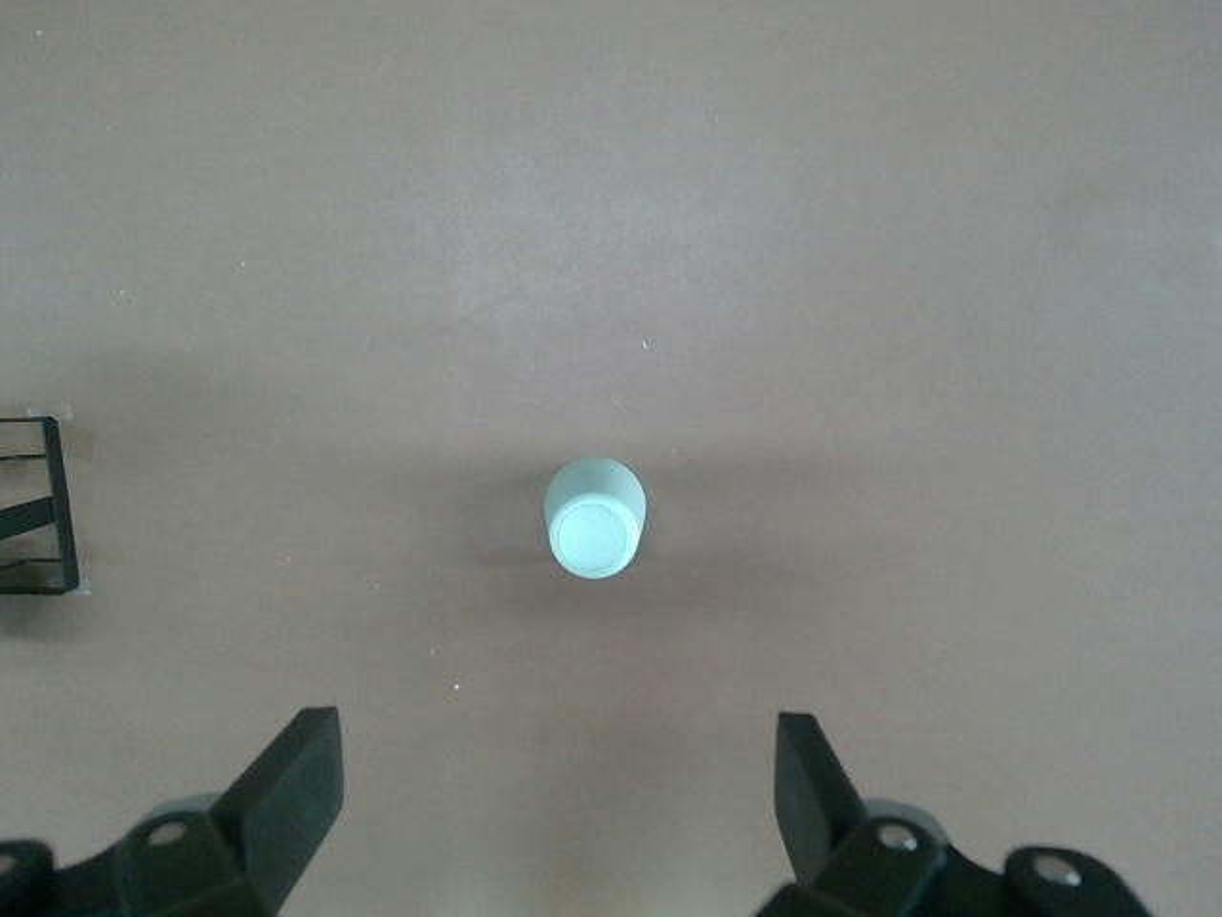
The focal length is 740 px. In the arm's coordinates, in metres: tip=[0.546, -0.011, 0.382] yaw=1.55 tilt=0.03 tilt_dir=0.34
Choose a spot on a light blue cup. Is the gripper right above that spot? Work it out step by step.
Light blue cup: at (596, 497)
Going straight down, the gripper lands at: (589, 485)
Error right in the image ≈ 0.004 m
Error up in the image ≈ -0.006 m
Image right, in the arm's axes = (cos(yaw), sin(yaw)) = (cos(1.55), sin(1.55)) = (0.021, 1.000)
Image up, in the arm's axes = (-sin(yaw), cos(yaw)) = (-1.000, 0.021)
Move = error right × image right + error up × image up = 0.004 × (0.021, 1.000) + (-0.006) × (-1.000, 0.021) = (0.006, 0.004) m
Target = tip + move = (0.546, -0.011) + (0.006, 0.004) = (0.552, -0.007) m
Length of the move = √(0.006² + 0.004²) = 0.007 m
Lined up (within 0.02 m)? 0.007 < 0.02, so yes
